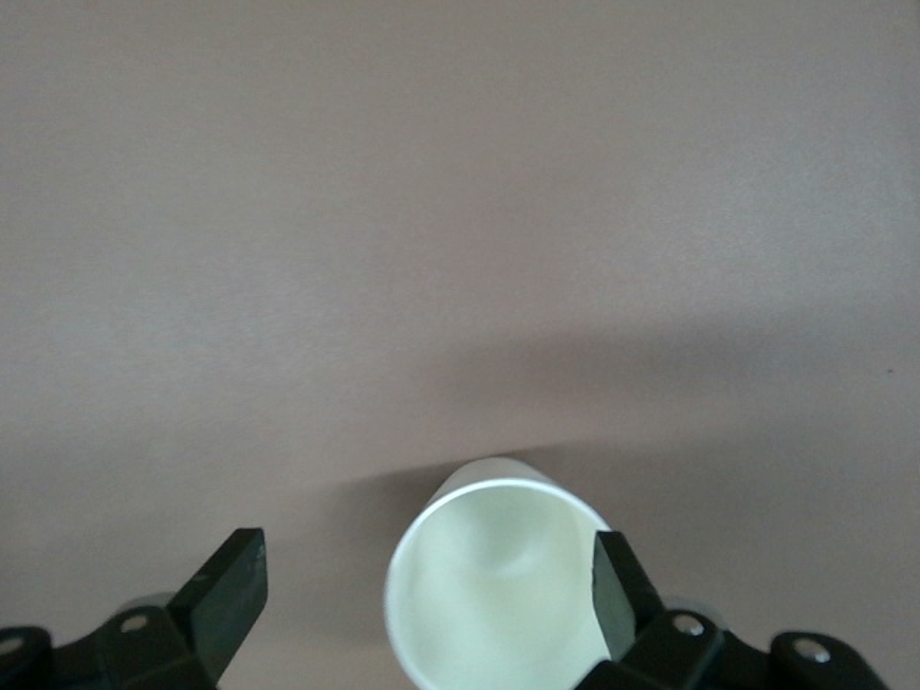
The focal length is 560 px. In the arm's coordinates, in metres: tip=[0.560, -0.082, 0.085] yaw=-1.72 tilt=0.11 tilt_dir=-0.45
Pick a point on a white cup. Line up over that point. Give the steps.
White cup: pixel (486, 595)
Where the gripper would land: (436, 490)
Gap right in the picture ≈ 0.021 m
Gap up in the picture ≈ -0.041 m
Picture right, in the arm's axes = (cos(yaw), sin(yaw)) = (cos(-1.72), sin(-1.72)) = (-0.149, -0.989)
Picture up, in the arm's axes = (-sin(yaw), cos(yaw)) = (0.989, -0.149)
Move = gap right × picture right + gap up × picture up = 0.021 × (-0.149, -0.989) + (-0.041) × (0.989, -0.149) = (-0.044, -0.015) m
New position = tip + move = (0.560, -0.082) + (-0.044, -0.015) = (0.516, -0.097) m
Length of the move = √((-0.044)² + (-0.015)²) = 0.046 m
Lined up to begin with (within 0.02 m)? 0.046 ≥ 0.02, so no
